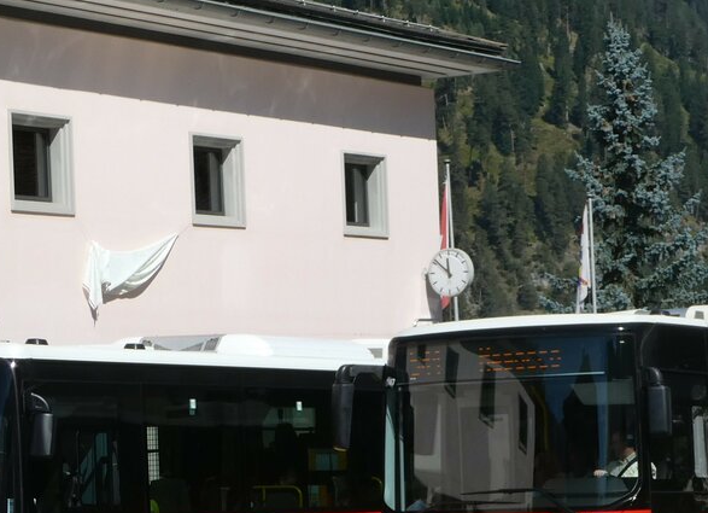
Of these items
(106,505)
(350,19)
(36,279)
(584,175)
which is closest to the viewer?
(106,505)

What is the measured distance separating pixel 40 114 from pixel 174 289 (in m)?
2.96

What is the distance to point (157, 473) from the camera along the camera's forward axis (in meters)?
17.2

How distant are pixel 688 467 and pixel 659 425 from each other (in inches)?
38.4

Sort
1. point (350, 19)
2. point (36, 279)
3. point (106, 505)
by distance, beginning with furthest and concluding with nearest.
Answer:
1. point (350, 19)
2. point (36, 279)
3. point (106, 505)

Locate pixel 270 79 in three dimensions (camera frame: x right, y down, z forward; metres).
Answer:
(-1.14, -2.44, 27.30)

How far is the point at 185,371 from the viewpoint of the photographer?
17.8 metres

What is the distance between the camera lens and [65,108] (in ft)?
79.9

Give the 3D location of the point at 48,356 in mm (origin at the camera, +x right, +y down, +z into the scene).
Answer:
(-2514, 828, 16275)

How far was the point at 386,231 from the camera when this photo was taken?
2899 cm

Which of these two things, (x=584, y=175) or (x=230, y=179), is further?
(x=584, y=175)

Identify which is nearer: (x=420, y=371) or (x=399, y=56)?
(x=420, y=371)

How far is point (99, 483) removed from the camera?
16.6 metres

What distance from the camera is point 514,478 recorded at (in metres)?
16.0

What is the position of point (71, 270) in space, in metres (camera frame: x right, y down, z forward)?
(-3.45, 0.18, 24.17)

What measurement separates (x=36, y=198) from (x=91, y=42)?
2151mm

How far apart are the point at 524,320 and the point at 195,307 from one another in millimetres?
9867

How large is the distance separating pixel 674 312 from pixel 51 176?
9.69 meters

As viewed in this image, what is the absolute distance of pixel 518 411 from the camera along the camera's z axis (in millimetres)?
16040

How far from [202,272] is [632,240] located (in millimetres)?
24437

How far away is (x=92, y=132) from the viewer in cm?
2470

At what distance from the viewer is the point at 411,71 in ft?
96.6

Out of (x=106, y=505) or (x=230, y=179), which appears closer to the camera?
(x=106, y=505)
